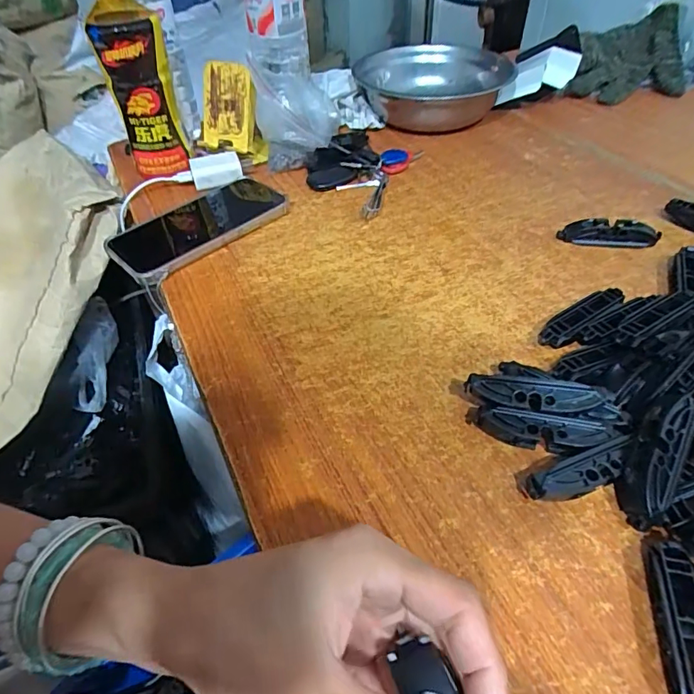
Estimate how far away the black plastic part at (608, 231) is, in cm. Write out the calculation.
Edges: (556, 232), (661, 236)
True size ~ 9.1 cm
Size in pixels = sqrt((661 - 556)**2 + (236 - 232)**2) = 105 px
Focal length ~ 470 px
Distance from the camera = focal length * true size / size in pixels = 470 * 9.1 / 105 = 40.7 cm
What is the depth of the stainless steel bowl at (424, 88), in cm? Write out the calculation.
Edges: (352, 73), (517, 73)
True size ~ 21.4 cm
Size in pixels = 517 - 352 = 165 px
Distance from the camera = focal length * true size / size in pixels = 470 * 21.4 / 165 = 61.0 cm
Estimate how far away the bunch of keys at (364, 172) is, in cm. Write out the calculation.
Edges: (308, 156), (383, 197)
True size ~ 9.4 cm
Size in pixels = sqrt((383 - 308)**2 + (197 - 156)**2) = 85 px
Distance from the camera = focal length * true size / size in pixels = 470 * 9.4 / 85 = 52.0 cm
